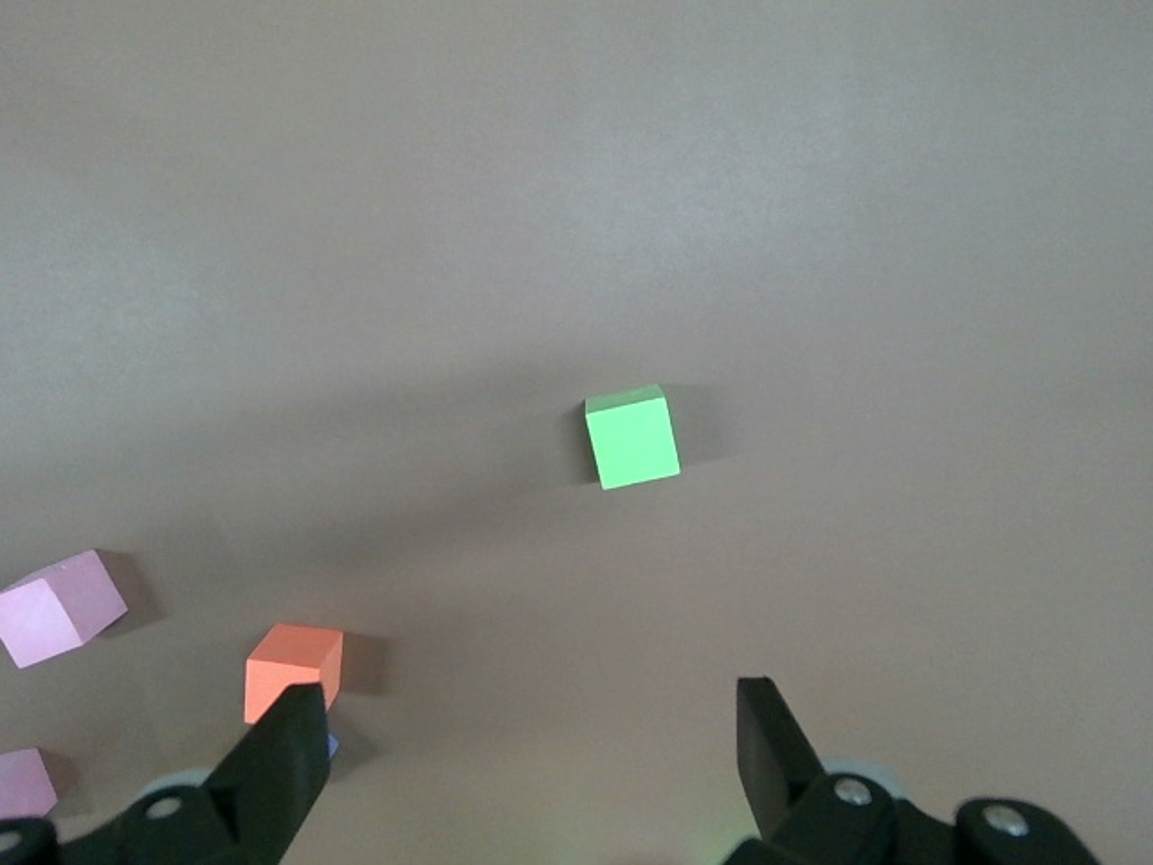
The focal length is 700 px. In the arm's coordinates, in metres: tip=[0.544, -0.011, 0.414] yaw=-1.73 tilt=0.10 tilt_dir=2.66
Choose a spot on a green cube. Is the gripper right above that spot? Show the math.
Green cube: pixel (633, 438)
Going straight down, the gripper lands at: (578, 400)
Offset right in the picture ≈ 0.042 m
Offset up in the picture ≈ -0.020 m
Picture right, in the arm's axes = (cos(yaw), sin(yaw)) = (cos(-1.73), sin(-1.73)) = (-0.159, -0.987)
Picture up, in the arm's axes = (-sin(yaw), cos(yaw)) = (0.987, -0.159)
Move = offset right × picture right + offset up × picture up = 0.042 × (-0.159, -0.987) + (-0.020) × (0.987, -0.159) = (-0.026, -0.038) m
Target = tip + move = (0.544, -0.011) + (-0.026, -0.038) = (0.518, -0.049) m
Distance to move = √((-0.026)² + (-0.038)²) = 0.046 m
Lined up (within 0.02 m)? 0.046 ≥ 0.02, so no
